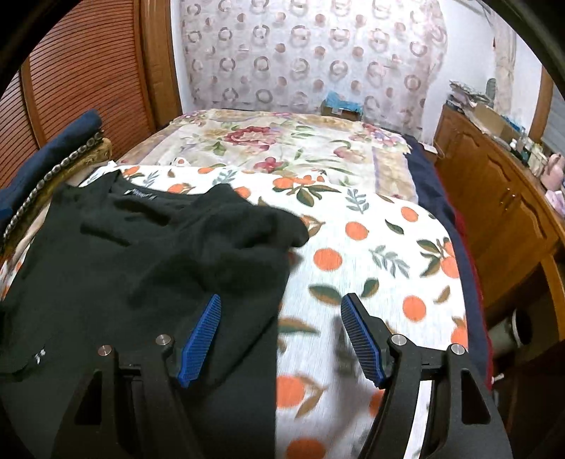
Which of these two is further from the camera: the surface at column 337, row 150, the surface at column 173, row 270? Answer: the surface at column 337, row 150
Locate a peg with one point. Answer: no peg in this image
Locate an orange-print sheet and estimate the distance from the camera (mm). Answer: column 370, row 247, 152 mm
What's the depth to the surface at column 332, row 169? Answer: 690 mm
